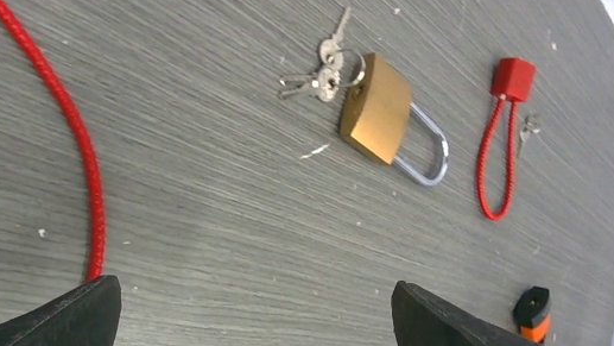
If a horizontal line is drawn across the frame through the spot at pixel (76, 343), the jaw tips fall above it.
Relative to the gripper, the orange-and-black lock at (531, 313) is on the right.
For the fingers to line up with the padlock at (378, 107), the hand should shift 7.4 cm right.
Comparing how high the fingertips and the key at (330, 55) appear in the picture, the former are lower.
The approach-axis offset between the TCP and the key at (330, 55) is 17.8 cm.
